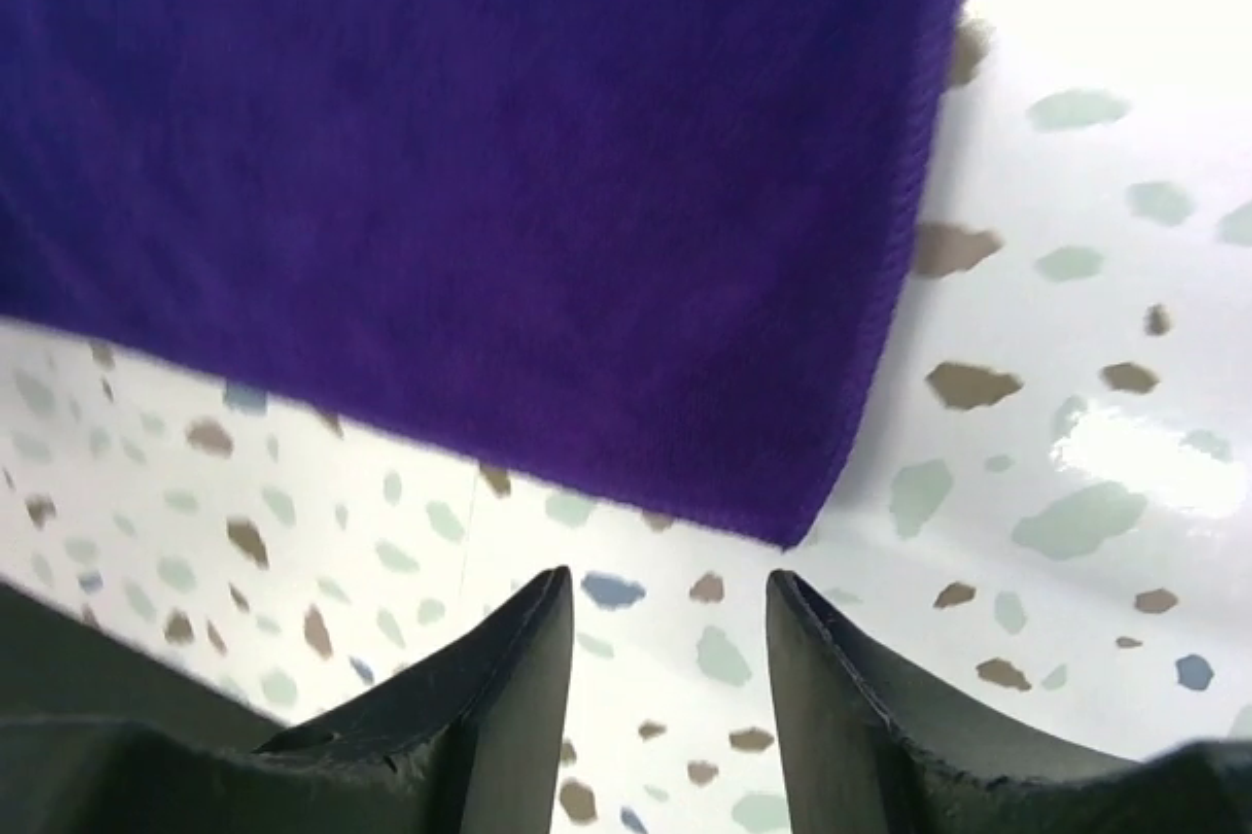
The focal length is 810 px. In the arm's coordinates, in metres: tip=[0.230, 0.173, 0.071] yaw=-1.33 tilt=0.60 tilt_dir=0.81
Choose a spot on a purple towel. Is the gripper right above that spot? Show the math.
Purple towel: pixel (569, 233)
Where the gripper would land: (753, 480)
Offset right in the picture ≈ -0.046 m
Offset up in the picture ≈ 0.058 m
Picture right, in the arm's axes = (cos(yaw), sin(yaw)) = (cos(-1.33), sin(-1.33)) = (0.238, -0.971)
Picture up, in the arm's axes = (-sin(yaw), cos(yaw)) = (0.971, 0.238)
Move = offset right × picture right + offset up × picture up = -0.046 × (0.238, -0.971) + 0.058 × (0.971, 0.238) = (0.045, 0.058) m
Goal = tip + move = (0.230, 0.173) + (0.045, 0.058) = (0.275, 0.231) m
Length of the move = √(0.045² + 0.058²) = 0.073 m
Lined up (within 0.02 m)? 0.073 ≥ 0.02, so no
